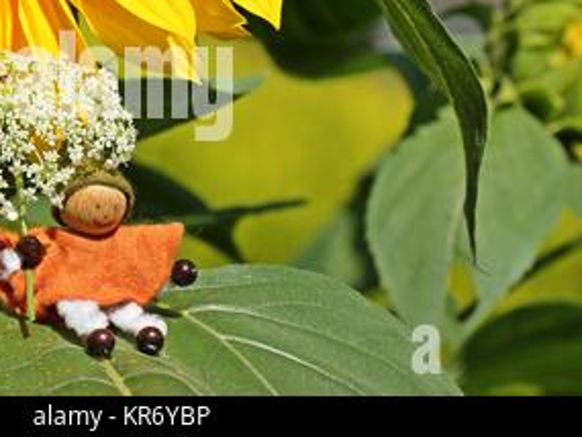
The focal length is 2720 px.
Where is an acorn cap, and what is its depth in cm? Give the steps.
Pixel: (107, 182)
Edges: (74, 180), (133, 192)
Size in pixels = √((133 - 74)² + (192 - 180)²) = 60 px
Real size ≈ 1.5 cm
Depth = focal length × real size / size in pixels = 2720 × 1.5 / 60 = 68.0 cm
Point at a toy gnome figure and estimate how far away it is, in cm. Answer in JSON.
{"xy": [92, 266], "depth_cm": 65.5}
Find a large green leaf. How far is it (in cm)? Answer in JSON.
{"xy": [407, 15], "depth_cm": 68.9}
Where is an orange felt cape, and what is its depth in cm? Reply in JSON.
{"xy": [88, 266], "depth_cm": 65.5}
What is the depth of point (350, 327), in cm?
65.1
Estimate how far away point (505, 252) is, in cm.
92.3
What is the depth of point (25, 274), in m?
0.647
